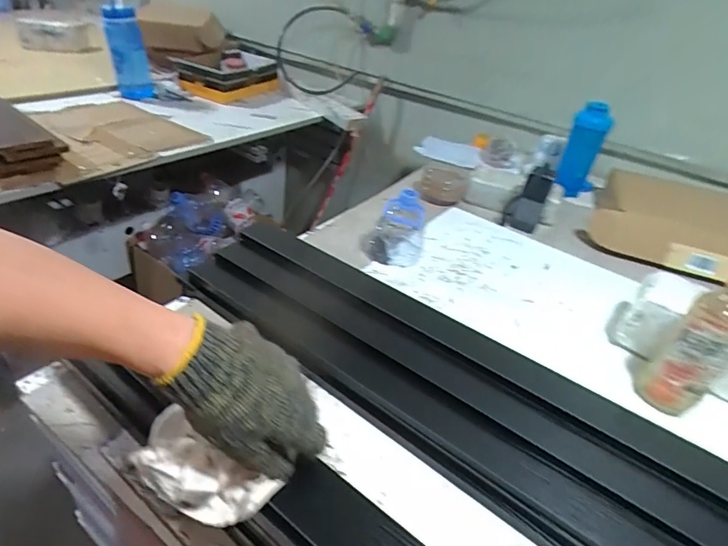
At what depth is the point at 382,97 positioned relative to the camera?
1789 millimetres

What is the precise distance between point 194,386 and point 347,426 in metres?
0.270

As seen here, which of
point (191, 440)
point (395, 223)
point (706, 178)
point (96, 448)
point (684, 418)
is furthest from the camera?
point (706, 178)

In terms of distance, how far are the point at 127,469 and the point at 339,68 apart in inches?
71.57

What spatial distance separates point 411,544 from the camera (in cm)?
33.7

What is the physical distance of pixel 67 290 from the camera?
0.294 metres

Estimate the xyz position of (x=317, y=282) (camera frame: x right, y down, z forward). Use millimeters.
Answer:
(-71, 14, 692)

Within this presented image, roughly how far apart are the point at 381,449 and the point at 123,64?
5.620 ft

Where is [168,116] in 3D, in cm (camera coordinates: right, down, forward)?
(-68.8, -55.0, 159.3)

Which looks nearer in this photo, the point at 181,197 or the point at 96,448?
the point at 96,448

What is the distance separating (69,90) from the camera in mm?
1889

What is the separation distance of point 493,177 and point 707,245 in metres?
0.474

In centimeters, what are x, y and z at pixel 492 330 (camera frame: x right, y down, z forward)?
(20.0, 8.9, 72.7)

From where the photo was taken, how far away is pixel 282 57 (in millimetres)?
2100

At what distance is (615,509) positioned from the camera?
0.455 meters

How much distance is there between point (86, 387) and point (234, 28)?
2.502 meters

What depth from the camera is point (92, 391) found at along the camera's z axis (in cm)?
51.9

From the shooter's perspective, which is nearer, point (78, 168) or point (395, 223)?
point (395, 223)

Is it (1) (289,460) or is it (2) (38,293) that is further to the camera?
(1) (289,460)

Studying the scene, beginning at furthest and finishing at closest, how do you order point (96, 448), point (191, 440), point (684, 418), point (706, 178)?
1. point (706, 178)
2. point (684, 418)
3. point (96, 448)
4. point (191, 440)

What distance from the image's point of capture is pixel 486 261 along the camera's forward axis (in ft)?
2.888

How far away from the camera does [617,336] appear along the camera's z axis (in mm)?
720

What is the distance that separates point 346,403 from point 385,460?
0.083m
